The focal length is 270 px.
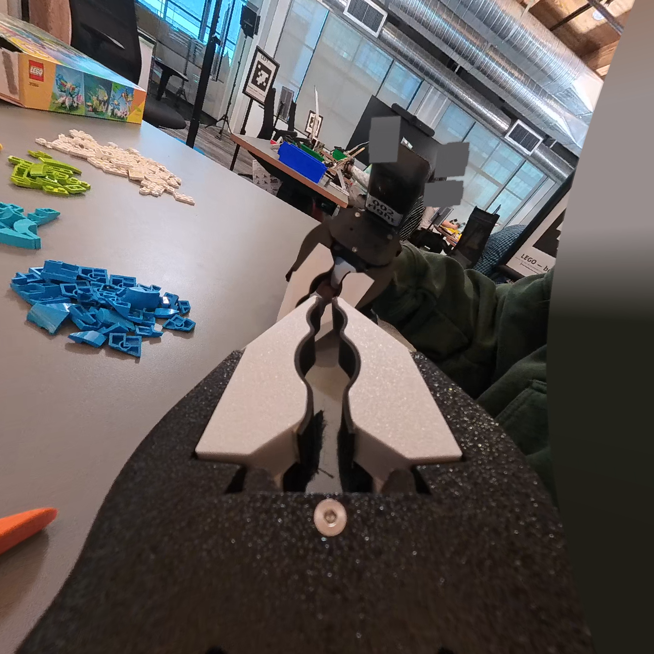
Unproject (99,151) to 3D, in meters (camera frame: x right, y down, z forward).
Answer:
(-0.284, -0.219, 0.343)

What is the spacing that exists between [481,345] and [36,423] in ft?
1.30

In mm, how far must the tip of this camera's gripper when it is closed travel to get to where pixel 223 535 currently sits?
118

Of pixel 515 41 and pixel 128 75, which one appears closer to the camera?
pixel 128 75

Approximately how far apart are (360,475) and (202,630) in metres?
0.16

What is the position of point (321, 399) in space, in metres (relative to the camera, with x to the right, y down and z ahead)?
(-0.004, 0.058, 0.220)

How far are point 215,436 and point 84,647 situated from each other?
35mm

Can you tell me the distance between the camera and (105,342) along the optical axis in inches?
6.52

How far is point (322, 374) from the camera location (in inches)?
9.59

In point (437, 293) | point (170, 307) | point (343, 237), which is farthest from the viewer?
point (437, 293)

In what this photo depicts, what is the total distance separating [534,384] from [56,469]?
304 millimetres

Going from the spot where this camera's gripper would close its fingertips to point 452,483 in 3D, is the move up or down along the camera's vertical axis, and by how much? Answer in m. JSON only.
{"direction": "down", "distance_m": 0.049}

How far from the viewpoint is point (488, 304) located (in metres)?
0.36

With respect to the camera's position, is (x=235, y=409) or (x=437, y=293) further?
(x=437, y=293)

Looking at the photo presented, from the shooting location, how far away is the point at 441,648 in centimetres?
3.7

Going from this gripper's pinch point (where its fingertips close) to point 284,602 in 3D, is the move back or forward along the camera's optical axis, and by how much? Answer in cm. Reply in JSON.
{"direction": "back", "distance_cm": 11.2}

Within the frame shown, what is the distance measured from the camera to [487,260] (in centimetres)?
217.6

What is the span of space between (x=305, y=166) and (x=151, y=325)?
172.3 centimetres

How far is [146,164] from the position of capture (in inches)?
15.99

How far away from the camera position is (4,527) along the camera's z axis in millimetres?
85

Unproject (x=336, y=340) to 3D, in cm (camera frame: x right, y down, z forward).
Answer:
(1.1, 1.5, 30.0)

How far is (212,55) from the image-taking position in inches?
62.14

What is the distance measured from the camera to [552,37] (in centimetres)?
324.3

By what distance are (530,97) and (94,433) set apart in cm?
584.9

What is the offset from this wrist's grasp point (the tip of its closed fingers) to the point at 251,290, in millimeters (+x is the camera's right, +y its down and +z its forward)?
(-80, -24, 141)

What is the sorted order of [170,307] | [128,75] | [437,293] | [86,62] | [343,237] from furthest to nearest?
1. [128,75]
2. [86,62]
3. [437,293]
4. [343,237]
5. [170,307]

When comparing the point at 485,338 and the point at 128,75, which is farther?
the point at 128,75
